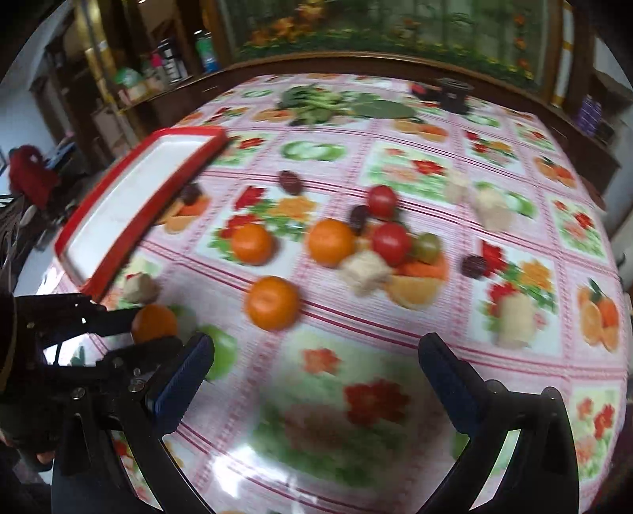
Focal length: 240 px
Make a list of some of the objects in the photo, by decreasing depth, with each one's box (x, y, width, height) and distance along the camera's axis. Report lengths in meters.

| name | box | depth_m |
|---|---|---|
| black container | [438, 78, 35, 36] | 0.304 |
| beige food chunk | [444, 170, 26, 34] | 0.192 |
| red tomato | [367, 185, 31, 36] | 0.186 |
| beige food chunk | [122, 273, 38, 31] | 0.171 |
| beige food chunk | [474, 187, 38, 45] | 0.169 |
| green cherry tomato | [414, 233, 28, 32] | 0.165 |
| red tomato | [371, 222, 41, 45] | 0.163 |
| beige food chunk | [339, 250, 52, 46] | 0.150 |

